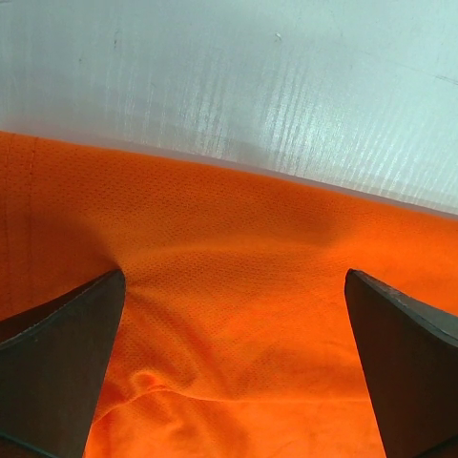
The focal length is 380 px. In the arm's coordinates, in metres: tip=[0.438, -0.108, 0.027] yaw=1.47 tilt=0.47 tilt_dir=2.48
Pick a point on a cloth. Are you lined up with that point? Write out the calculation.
Cloth: pixel (236, 363)
Where the gripper would land: (227, 269)
Offset right in the image ≈ 0.004 m
Offset up in the image ≈ -0.055 m
Image right, in the arm's axes = (cos(yaw), sin(yaw)) = (cos(1.47), sin(1.47)) = (0.101, 0.995)
Image up, in the arm's axes = (-sin(yaw), cos(yaw)) = (-0.995, 0.101)
Move = offset right * image right + offset up * image up = 0.004 * (0.101, 0.995) + (-0.055) * (-0.995, 0.101) = (0.055, -0.002) m
Goal = tip + move = (0.438, -0.108) + (0.055, -0.002) = (0.493, -0.110) m
Distance to move = sqrt(0.055^2 + (-0.002)^2) = 0.055 m
Lined up (within 0.02 m)? 0.055 >= 0.02, so no
